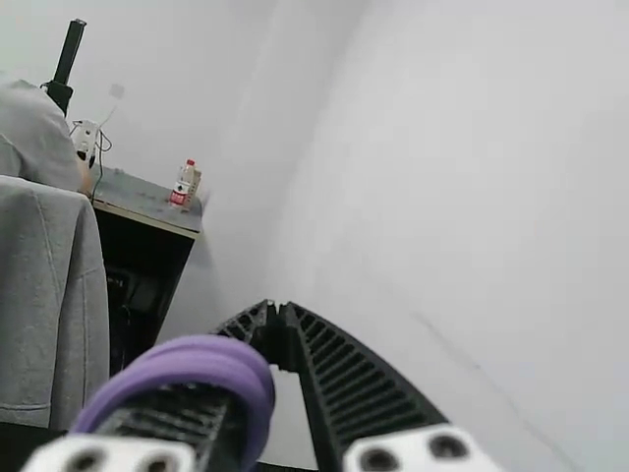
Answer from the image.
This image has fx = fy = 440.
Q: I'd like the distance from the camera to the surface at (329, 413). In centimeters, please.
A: 8.9cm, roughly.
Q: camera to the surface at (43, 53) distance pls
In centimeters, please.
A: About 183.0cm.
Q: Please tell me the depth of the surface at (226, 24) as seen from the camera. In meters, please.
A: Looks like 1.938m.
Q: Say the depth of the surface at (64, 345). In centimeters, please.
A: Looks like 68.3cm.
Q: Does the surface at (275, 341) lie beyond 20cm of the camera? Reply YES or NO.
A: NO
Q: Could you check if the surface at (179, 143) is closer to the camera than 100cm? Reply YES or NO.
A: NO
